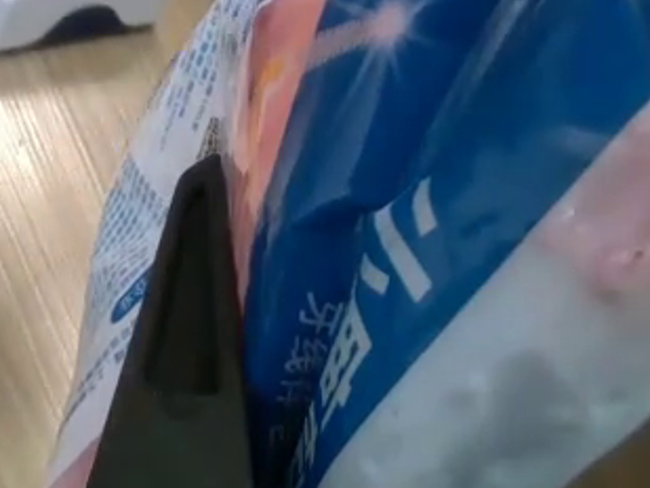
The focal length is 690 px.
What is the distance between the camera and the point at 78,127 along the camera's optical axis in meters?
0.364

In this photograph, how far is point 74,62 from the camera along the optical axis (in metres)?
0.376

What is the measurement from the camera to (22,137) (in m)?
0.343

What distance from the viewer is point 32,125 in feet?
1.146

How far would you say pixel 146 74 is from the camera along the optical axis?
1.315ft

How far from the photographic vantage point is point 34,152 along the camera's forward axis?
0.345 m

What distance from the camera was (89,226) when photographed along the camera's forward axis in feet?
1.150

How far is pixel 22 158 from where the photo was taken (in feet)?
1.115

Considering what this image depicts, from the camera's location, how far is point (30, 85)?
35.5 centimetres

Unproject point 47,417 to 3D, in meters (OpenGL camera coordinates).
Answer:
(-0.132, -0.084, -0.312)
